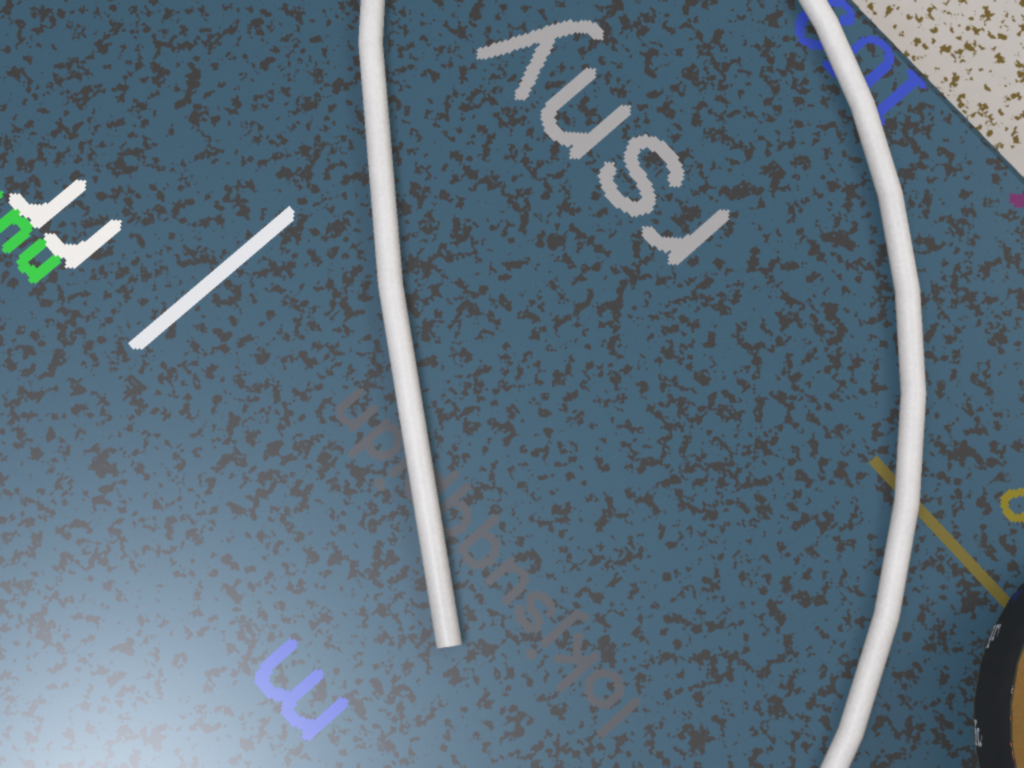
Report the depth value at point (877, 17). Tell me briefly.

I'd say 1331 millimetres.

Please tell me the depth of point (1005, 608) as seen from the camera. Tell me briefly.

351 millimetres, roughly.

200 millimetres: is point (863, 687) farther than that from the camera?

Yep.

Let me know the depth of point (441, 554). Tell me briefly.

Its depth is about 353 millimetres.

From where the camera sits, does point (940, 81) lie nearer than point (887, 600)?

Nope.

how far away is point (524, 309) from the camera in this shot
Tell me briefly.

Around 366 millimetres.

